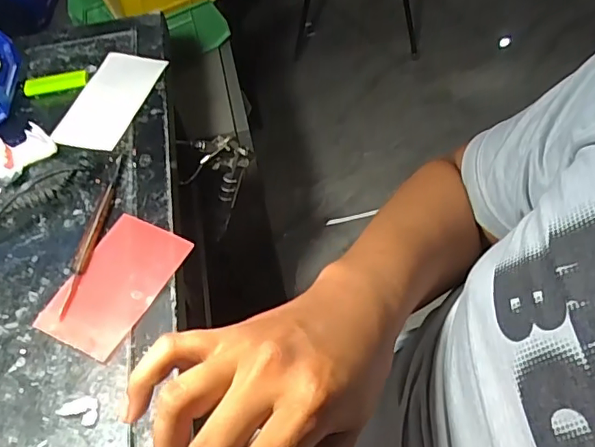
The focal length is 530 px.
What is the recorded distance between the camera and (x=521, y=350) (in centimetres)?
26.4

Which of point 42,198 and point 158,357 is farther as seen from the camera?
point 42,198

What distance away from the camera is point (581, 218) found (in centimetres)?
26.5

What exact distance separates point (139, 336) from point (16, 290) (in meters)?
0.120

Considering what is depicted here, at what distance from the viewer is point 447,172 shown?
452 millimetres

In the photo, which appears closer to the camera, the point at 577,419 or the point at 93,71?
the point at 577,419

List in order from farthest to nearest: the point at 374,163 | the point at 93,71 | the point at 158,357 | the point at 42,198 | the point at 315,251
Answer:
the point at 374,163, the point at 315,251, the point at 93,71, the point at 42,198, the point at 158,357

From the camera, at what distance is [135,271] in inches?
17.33

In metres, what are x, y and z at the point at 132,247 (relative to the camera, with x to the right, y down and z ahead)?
(-0.141, 0.021, 0.453)

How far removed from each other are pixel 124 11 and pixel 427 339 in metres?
0.664

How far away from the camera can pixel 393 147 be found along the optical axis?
1.488 m

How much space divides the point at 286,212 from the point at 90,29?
79.9 centimetres

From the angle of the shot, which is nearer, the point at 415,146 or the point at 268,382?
the point at 268,382

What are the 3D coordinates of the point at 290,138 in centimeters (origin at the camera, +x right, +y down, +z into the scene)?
(-1.9, -23.8, 148.7)

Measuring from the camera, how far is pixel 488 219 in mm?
417

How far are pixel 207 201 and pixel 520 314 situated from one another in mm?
485

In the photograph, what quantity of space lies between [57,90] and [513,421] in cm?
54.6

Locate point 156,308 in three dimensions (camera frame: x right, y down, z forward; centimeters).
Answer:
(-11.2, 6.7, 42.1)

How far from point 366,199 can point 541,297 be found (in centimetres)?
120.0

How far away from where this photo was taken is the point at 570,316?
0.801 feet

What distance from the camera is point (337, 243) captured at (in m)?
1.341

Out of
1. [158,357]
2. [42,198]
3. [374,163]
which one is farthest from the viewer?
[374,163]

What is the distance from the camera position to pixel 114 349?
40.1 centimetres
